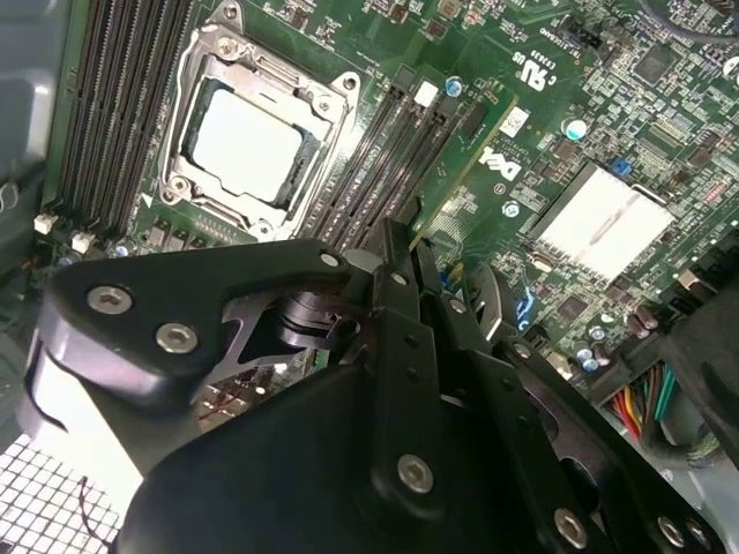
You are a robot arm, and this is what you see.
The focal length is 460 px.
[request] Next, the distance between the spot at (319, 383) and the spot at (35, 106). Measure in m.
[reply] 0.218 metres
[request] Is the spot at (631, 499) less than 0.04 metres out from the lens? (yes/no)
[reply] No
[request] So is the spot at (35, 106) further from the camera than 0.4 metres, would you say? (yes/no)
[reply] No
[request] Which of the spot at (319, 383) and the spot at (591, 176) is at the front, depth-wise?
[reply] The spot at (319, 383)
